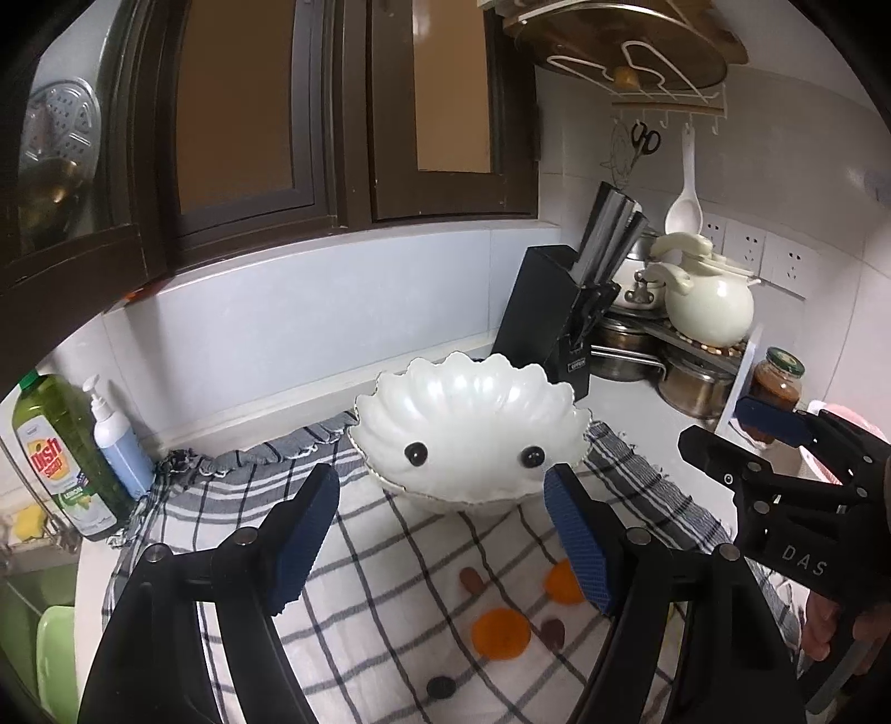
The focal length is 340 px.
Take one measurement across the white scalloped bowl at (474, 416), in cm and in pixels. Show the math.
Actual span ≈ 27.1 cm
Edges: (350, 427), (586, 439)
Apparent span = √((586 − 350)² + (439 − 427)²) = 236 px
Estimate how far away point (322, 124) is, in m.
0.426
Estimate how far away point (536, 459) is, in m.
0.386
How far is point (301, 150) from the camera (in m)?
0.436
